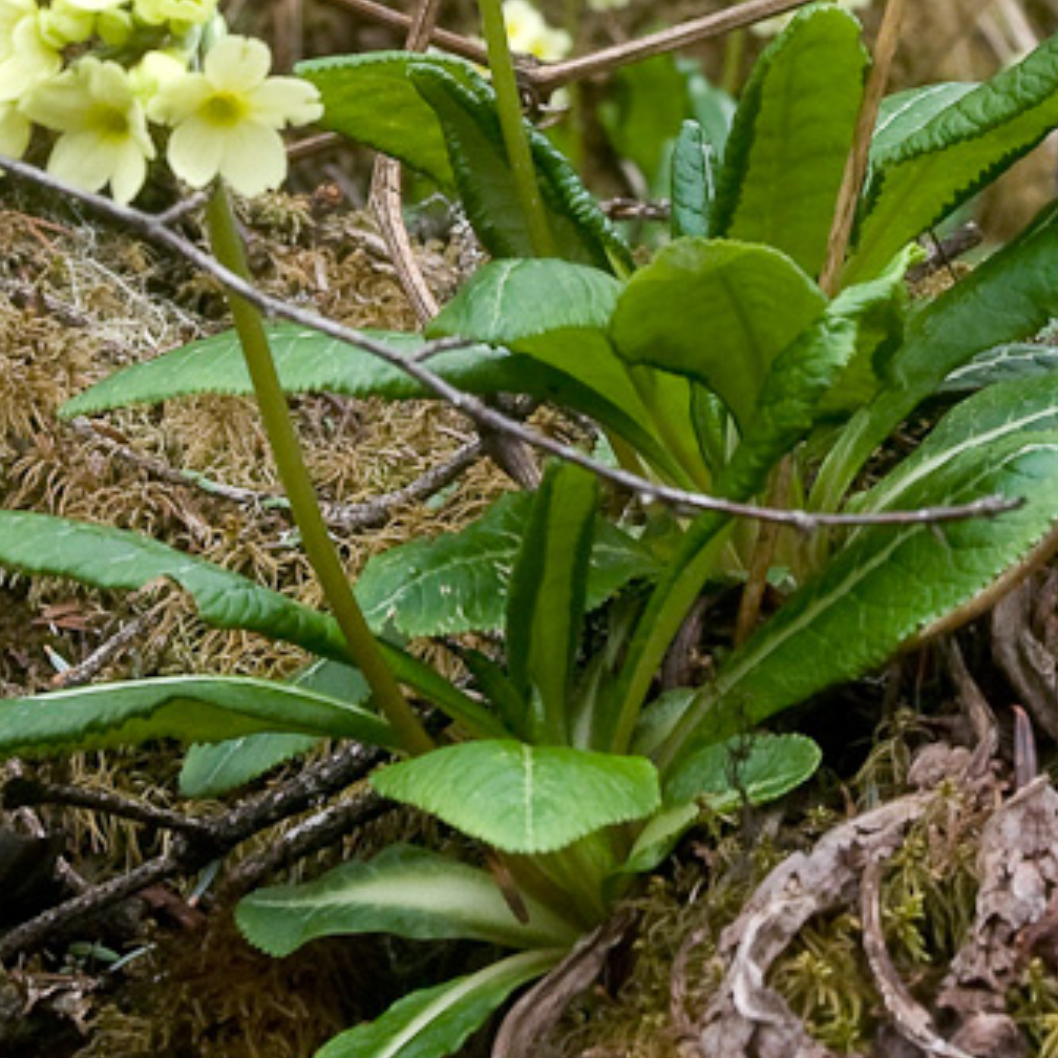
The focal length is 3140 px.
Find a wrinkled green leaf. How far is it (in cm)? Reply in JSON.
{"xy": [303, 373], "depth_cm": 51.8}
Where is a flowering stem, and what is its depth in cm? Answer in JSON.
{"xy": [307, 486], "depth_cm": 49.0}
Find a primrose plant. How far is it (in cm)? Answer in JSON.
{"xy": [596, 338], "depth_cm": 50.8}
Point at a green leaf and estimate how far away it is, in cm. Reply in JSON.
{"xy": [102, 722], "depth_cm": 48.6}
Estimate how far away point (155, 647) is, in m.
0.585
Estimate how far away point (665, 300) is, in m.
0.481
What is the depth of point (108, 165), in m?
0.446
